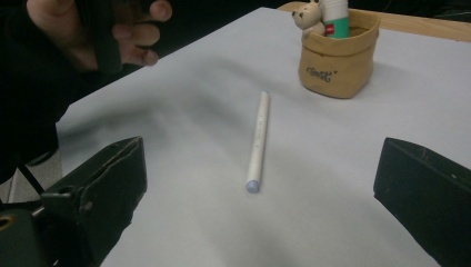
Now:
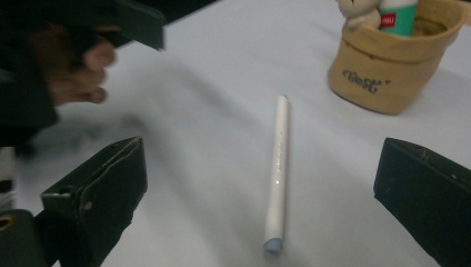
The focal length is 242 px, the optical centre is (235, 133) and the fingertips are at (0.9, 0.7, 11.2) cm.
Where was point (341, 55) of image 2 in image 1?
[303, 56]
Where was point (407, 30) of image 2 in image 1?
[343, 34]
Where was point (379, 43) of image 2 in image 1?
[323, 44]
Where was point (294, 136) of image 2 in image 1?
[272, 119]
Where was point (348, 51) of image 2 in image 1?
[306, 53]
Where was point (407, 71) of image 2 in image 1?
[346, 63]
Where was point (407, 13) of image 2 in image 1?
[341, 23]
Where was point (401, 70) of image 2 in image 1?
[342, 62]
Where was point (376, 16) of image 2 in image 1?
[320, 26]
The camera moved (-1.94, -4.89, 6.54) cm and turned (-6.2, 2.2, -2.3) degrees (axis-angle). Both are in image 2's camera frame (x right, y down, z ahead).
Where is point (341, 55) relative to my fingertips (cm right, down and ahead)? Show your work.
Match in image 1: (303, 56)
Lens distortion: small
With the camera's turn undone = (303, 56) rotated by (6.2, -2.2, 2.3) degrees = (299, 30)
Disparity in x = 299 - 341 = -42 px
Pixels from centre = 299 - 235 = 64 px
Depth = (focal length × move right - pixels from centre × move ahead) / disparity = (242 × (-1.94) - 64 × 6.54) / (-42) = (-469.48 - 418.56) / (-42) = -888.04 / (-42) = 21.1 cm
Right of the camera = (x - centre x) × depth / focal length = (341 - 235) × 21.1 / 242 = 9.2 cm
Down from the camera = (y - centre y) × depth / focal length = (55 - 133) × 21.1 / 242 = -6.8 cm
From the fingertips = (right, down, depth) - fingertips = (9.2, -6.8, 21.1) - (0.9, 0.7, 11.2) = (8.3, -7.5, 9.9) cm
Between the fingers? no
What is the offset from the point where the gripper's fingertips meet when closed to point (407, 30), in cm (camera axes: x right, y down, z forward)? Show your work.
Match in image 1: (343, 34)
Lens distortion: small
With the camera's turn undone = (343, 34) rotated by (6.2, -2.2, 2.3) degrees = (342, 8)
Disparity in x = 342 - 407 = -65 px
Pixels from centre = 342 - 235 = 107 px
Depth = (focal length × move right - pixels from centre × move ahead) / disparity = (242 × (-1.94) - 107 × 6.54) / (-65) = (-469.48 - 699.78) / (-65) = -1169.26 / (-65) = 18.0 cm
Right of the camera = (x - centre x) × depth / focal length = (407 - 235) × 18.0 / 242 = 12.8 cm
Down from the camera = (y - centre y) × depth / focal length = (30 - 133) × 18.0 / 242 = -7.7 cm
From the fingertips = (right, down, depth) - fingertips = (12.8, -7.7, 18.0) - (0.9, 0.7, 11.2) = (11.9, -8.4, 6.8) cm
Between the fingers? no
